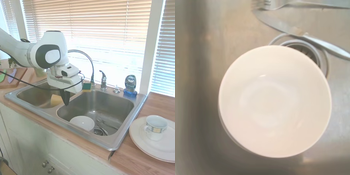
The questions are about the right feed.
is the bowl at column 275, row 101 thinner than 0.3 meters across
yes
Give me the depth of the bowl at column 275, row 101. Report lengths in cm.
That's 35.1 centimeters.
